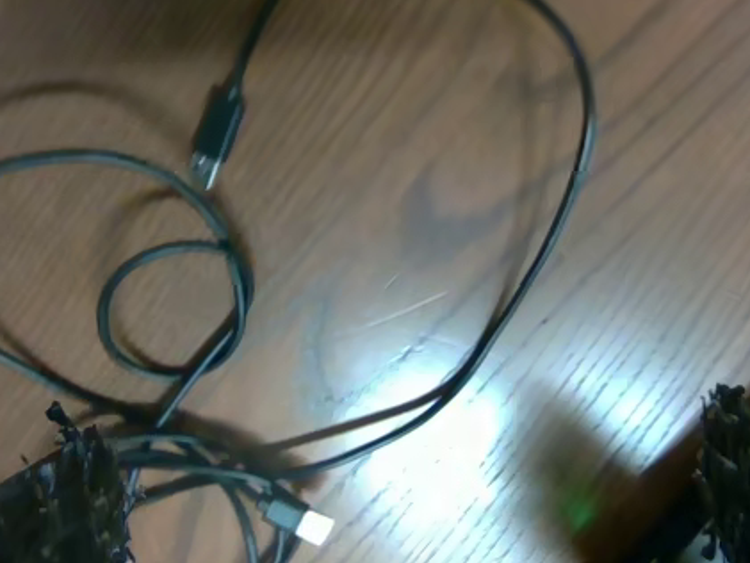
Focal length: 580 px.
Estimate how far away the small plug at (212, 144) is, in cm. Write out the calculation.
Physical size ≈ 4.5 cm
Edges: (199, 184), (232, 86)
Size in the image = √((232 − 199)² + (184 − 86)²) = 103 px
Depth = focal length × physical size ÷ size in the image = 580 × 4.5 ÷ 103 = 25.3 cm
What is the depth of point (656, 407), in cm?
28.5
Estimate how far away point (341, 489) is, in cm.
28.4
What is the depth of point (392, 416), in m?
0.279
